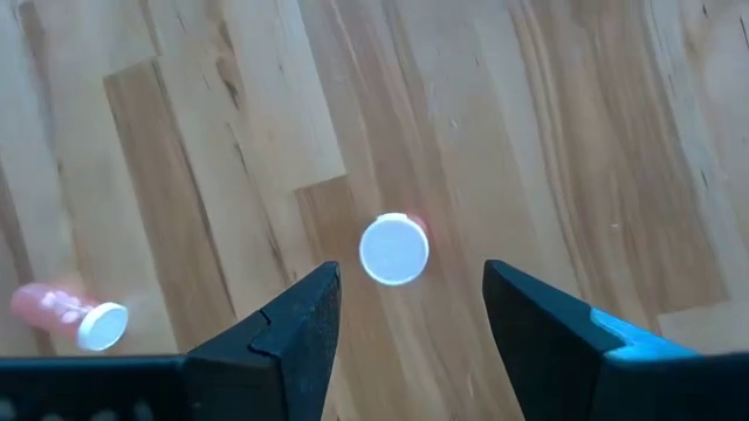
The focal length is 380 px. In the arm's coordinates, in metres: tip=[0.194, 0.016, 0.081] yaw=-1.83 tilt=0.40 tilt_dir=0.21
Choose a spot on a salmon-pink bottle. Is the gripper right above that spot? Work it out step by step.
Salmon-pink bottle: pixel (89, 321)
Going straight down, the gripper lands at: (436, 245)
Error right in the picture ~ -0.200 m
Error up in the picture ~ -0.047 m
Picture right, in the arm's axes = (cos(yaw), sin(yaw)) = (cos(-1.83), sin(-1.83)) = (-0.256, -0.967)
Picture up, in the arm's axes = (-sin(yaw), cos(yaw)) = (0.967, -0.256)
Move = error right * picture right + error up * picture up = -0.200 * (-0.256, -0.967) + (-0.047) * (0.967, -0.256) = (0.006, 0.205) m
Goal = tip + move = (0.194, 0.016) + (0.006, 0.205) = (0.200, 0.221) m
Distance to move = sqrt(0.006**2 + 0.205**2) = 0.205 m
Lined up (within 0.02 m)? 0.205 >= 0.02, so no
